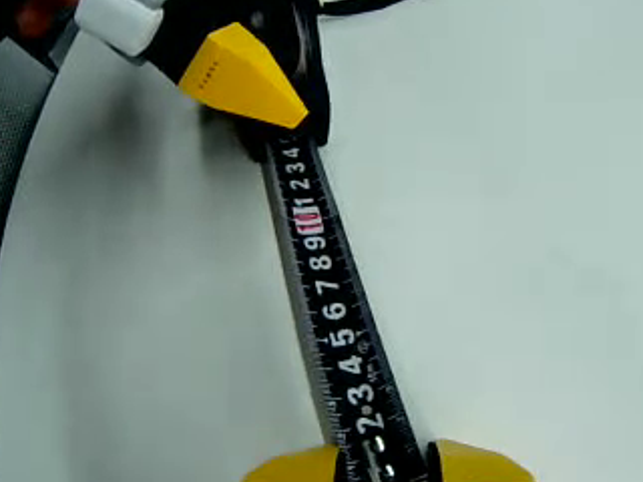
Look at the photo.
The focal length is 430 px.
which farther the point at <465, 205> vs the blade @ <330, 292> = point at <465, 205>
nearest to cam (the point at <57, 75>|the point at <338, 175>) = point at <338, 175>
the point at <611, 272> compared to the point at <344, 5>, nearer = point at <611, 272>
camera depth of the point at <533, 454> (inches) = 4
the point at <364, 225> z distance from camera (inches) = 7
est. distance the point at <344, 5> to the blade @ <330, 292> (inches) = 9
